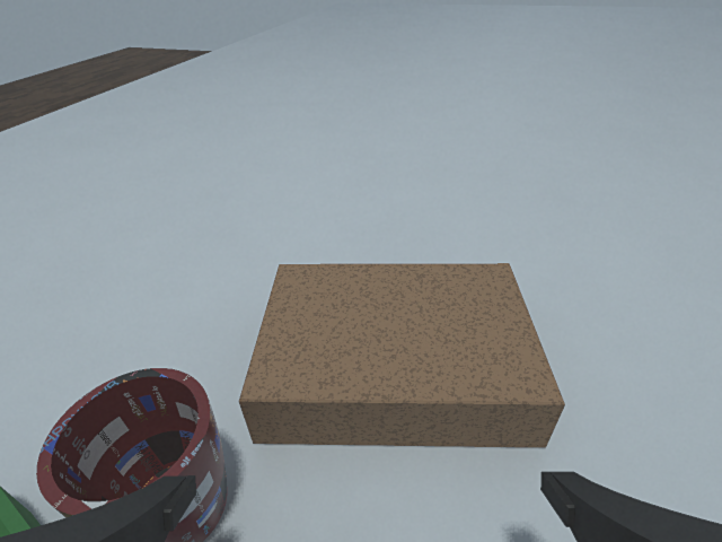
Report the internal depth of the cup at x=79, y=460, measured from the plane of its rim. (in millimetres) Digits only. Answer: 53
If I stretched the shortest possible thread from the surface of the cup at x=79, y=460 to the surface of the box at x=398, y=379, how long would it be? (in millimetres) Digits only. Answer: 12
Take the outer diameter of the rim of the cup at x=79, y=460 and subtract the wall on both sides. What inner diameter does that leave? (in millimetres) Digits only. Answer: 45
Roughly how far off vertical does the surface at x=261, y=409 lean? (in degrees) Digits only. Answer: 0
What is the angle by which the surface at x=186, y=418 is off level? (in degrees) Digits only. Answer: 84
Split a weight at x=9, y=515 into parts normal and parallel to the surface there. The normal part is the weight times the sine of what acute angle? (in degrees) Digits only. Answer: 90
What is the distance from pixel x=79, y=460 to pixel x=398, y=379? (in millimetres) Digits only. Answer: 121
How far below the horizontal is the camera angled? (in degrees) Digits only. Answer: 38
